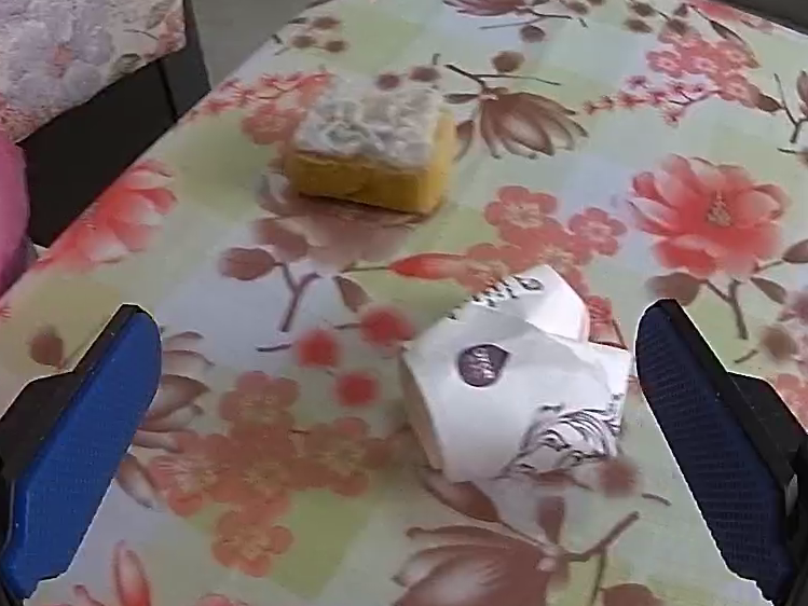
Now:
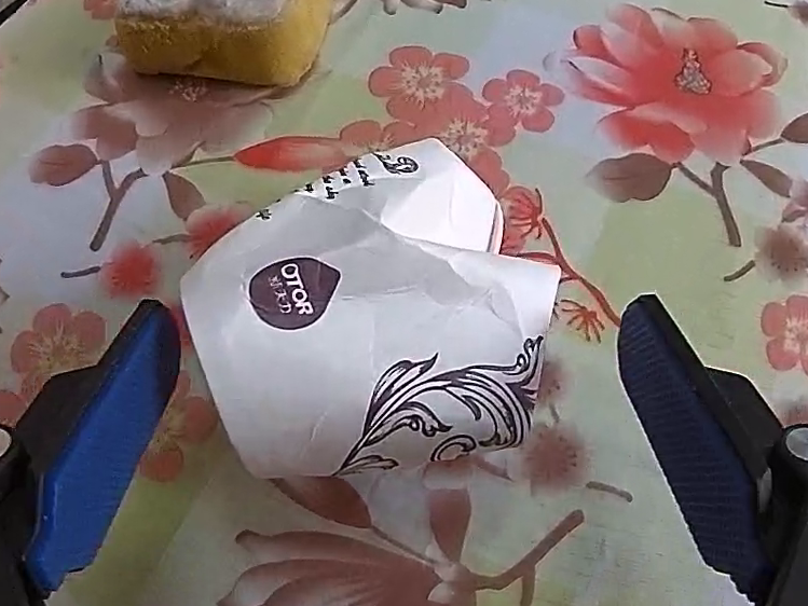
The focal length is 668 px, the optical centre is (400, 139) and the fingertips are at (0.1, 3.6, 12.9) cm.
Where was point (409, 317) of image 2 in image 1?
[548, 380]
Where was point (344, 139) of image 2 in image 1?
[470, 257]
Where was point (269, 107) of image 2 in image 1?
[411, 229]
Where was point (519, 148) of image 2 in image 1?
[595, 267]
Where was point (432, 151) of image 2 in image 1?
[548, 274]
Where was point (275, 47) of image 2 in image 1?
[421, 187]
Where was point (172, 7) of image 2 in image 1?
[342, 150]
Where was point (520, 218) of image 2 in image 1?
[596, 317]
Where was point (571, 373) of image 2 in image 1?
[631, 424]
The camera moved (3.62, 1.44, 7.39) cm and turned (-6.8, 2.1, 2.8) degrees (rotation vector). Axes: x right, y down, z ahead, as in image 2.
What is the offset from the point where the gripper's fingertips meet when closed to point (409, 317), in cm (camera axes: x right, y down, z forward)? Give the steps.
In image 1: (548, 380)
Lens distortion: too large to triangulate
Depth ≈ 10.9 cm
Right of the camera = (x - centre x) × depth / focal length = (409 - 400) × 10.9 / 668 = 0.1 cm
Down from the camera = (y - centre y) × depth / focal length = (317 - 139) × 10.9 / 668 = 2.9 cm
Offset = (right, down, depth) - fingertips = (0.1, 2.9, 10.9) - (0.1, 3.6, 12.9) = (0.0, -0.7, -2.0) cm
Would the fingertips close on that exact spot? maybe
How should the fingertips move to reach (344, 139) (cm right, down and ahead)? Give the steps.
In image 1: (470, 257)
Lens distortion: small
Without the rotation = (470, 257) rotated by (6.8, -2.1, -2.8) degrees = (448, 173)
Disparity in x = 448 - 344 = 104 px
Pixels from centre = 448 - 400 = 48 px
Depth = (focal length × move right - pixels from centre × move ahead) / disparity = (668 × 3.62 - 48 × 7.39) / 104 = (2418.16 - 354.72) / 104 = 2063.44 / 104 = 19.8 cm
Right of the camera = (x - centre x) × depth / focal length = (344 - 400) × 19.8 / 668 = -1.7 cm
Down from the camera = (y - centre y) × depth / focal length = (139 - 139) × 19.8 / 668 = 0.0 cm
Offset = (right, down, depth) - fingertips = (-1.7, 0.0, 19.8) - (0.1, 3.6, 12.9) = (-1.8, -3.6, 6.9) cm
Would the fingertips close on that exact spot? no
